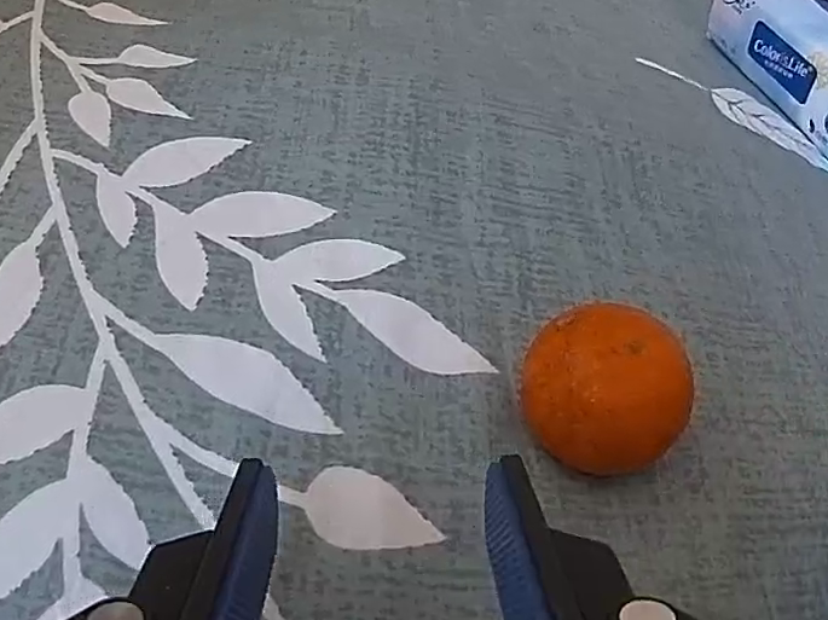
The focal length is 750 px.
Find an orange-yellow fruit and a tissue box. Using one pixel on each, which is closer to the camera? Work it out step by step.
Orange-yellow fruit: pixel (606, 388), depth ≈ 15.0 cm
Tissue box: pixel (800, 50), depth ≈ 29.6 cm
Comparison: 15.0 < 29.6
Closer: orange-yellow fruit
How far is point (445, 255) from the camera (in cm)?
20.3
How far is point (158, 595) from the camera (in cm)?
8.3
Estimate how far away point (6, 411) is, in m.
0.144
